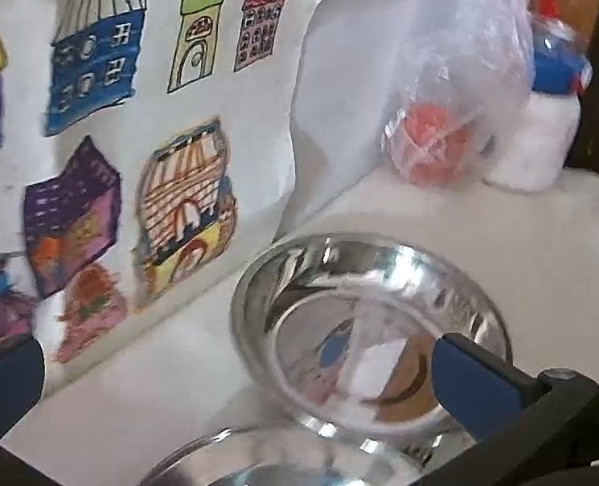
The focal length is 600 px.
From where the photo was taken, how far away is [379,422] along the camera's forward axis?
0.294m

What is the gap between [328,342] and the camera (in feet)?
1.128

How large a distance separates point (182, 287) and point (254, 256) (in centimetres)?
6.8

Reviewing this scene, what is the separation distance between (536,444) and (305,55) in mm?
322

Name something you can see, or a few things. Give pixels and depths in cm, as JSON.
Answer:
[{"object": "flat plate", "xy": [278, 469], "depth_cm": 27.0}, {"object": "deep plate", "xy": [367, 332], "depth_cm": 35.7}]

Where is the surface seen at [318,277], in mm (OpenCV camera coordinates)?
(12, 21, 369)

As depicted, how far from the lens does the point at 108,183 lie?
263mm

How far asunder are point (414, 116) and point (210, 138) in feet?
0.747

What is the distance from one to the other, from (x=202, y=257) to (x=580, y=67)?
14.55 inches

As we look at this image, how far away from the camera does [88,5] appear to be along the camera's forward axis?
0.669ft

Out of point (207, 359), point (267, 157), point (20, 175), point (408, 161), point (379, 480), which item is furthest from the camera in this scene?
point (408, 161)

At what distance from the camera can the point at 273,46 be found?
1.079 ft

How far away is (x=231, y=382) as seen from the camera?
320mm

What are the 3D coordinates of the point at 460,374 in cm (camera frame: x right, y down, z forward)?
(3.7, 3.0, 13.1)

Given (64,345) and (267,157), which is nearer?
(64,345)

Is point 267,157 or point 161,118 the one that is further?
point 267,157

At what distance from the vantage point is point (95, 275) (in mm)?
279

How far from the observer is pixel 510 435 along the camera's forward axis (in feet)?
0.259
